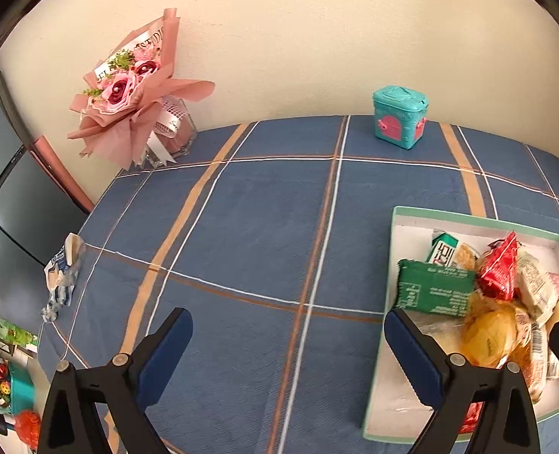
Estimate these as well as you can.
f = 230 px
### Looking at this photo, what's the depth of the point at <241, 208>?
Around 13.0 in.

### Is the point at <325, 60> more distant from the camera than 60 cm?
No.

